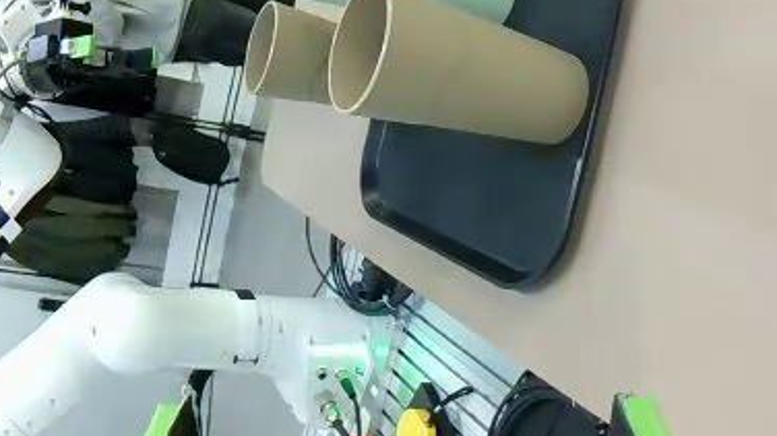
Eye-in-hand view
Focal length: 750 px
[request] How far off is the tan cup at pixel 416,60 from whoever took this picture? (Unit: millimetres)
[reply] about 421 mm
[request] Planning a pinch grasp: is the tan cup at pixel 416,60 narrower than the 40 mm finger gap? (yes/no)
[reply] no
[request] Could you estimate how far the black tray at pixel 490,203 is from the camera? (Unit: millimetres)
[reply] about 576 mm
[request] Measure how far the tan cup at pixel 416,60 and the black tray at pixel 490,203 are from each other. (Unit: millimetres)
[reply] about 186 mm
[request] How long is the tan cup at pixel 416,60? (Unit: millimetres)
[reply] about 172 mm
